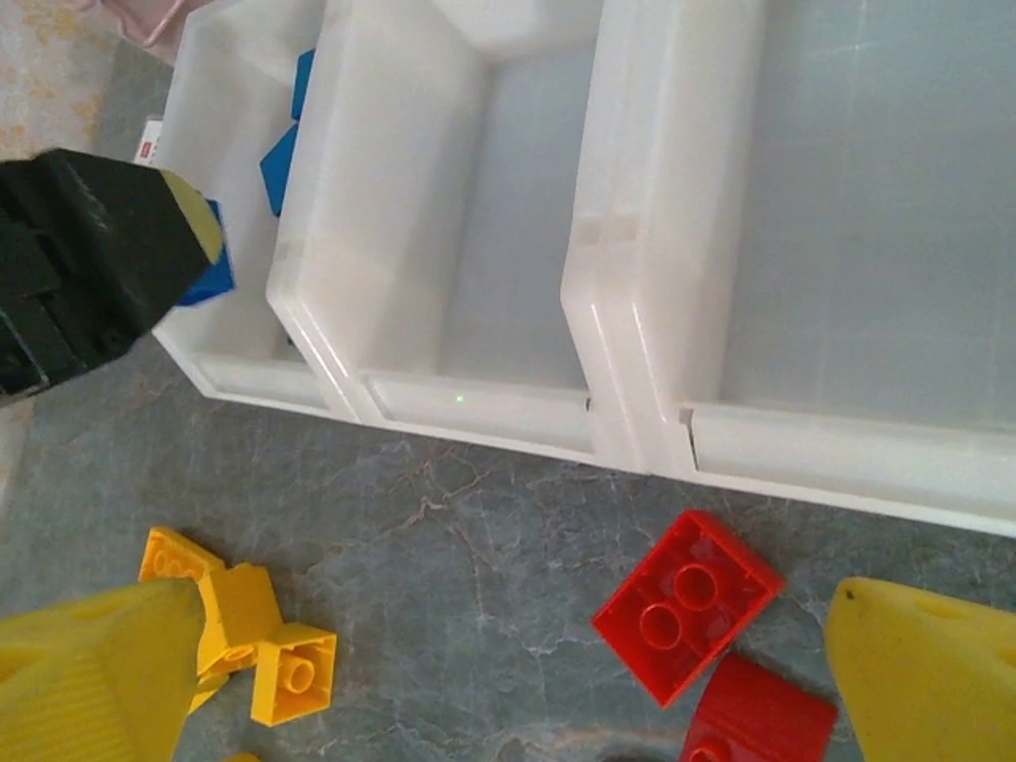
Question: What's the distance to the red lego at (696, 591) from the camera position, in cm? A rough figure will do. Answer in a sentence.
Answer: From where the picture was taken, the red lego at (696, 591) is about 18 cm away.

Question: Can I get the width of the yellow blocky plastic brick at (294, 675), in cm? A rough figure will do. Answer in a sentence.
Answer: The yellow blocky plastic brick at (294, 675) is roughly 3 cm across.

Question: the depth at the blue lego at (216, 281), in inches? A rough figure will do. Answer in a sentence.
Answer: Seen from the camera, the blue lego at (216, 281) lies at a depth of 10 in.

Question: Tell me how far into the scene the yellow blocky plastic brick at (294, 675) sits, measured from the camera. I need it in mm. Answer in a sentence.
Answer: Looking through the camera, the yellow blocky plastic brick at (294, 675) is about 268 mm away.

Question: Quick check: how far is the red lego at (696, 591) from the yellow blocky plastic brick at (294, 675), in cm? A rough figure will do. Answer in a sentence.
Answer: A straight line from the red lego at (696, 591) to the yellow blocky plastic brick at (294, 675) would be 19 cm long.

